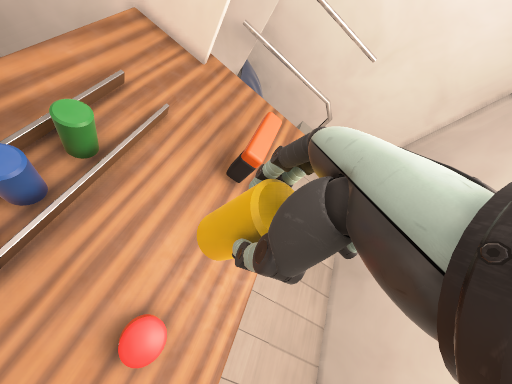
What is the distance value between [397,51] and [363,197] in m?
1.879

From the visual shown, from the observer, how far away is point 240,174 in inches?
21.30

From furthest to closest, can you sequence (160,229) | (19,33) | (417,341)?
1. (417,341)
2. (19,33)
3. (160,229)

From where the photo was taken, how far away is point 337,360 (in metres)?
1.285

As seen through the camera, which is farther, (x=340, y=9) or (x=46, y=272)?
(x=340, y=9)

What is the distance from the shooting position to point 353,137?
0.087m

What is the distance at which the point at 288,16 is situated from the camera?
57.65 inches

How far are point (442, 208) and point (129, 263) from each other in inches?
18.55

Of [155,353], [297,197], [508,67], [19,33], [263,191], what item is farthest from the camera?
[508,67]

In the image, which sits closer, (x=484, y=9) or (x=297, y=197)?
(x=297, y=197)

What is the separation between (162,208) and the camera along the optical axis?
46.5 centimetres

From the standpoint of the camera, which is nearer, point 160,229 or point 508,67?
point 160,229

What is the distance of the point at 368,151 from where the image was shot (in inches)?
2.92

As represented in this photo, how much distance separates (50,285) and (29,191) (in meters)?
0.153

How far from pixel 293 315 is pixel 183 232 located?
125.6 cm

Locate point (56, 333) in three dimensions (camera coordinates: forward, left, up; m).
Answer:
(0.321, 0.307, -0.217)

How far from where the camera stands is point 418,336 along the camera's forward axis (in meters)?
1.038

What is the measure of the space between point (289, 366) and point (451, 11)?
2.277m

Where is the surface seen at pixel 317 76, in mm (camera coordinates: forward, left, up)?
(1692, -499, 937)

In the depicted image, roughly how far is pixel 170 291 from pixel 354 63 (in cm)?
183.7

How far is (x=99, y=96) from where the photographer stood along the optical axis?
0.472m

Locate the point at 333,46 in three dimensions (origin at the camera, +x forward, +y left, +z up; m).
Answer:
(1.504, -0.559, 1.049)

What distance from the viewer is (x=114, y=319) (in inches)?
14.17
